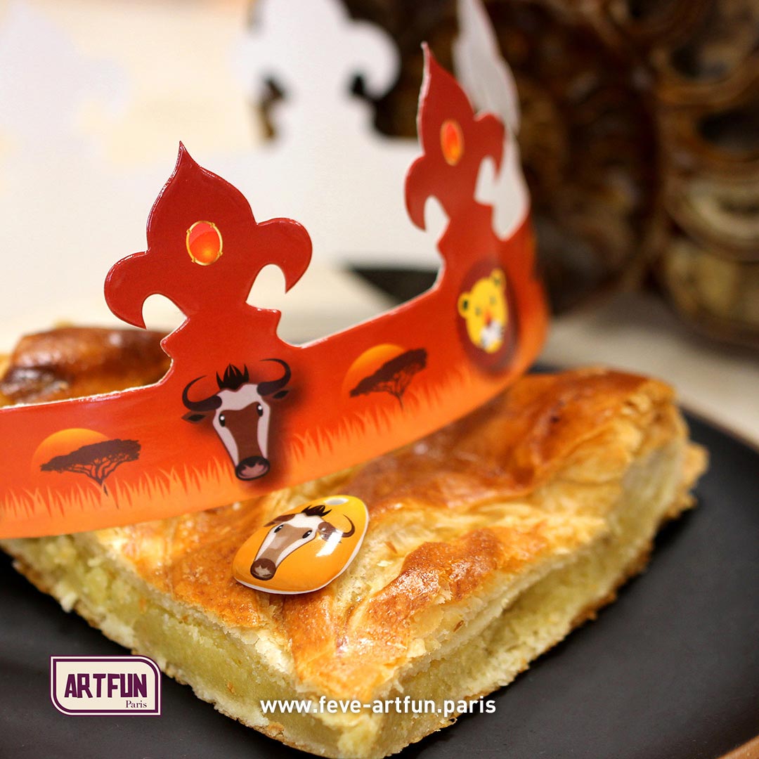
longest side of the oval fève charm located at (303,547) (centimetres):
2.7
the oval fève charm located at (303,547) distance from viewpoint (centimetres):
25.2
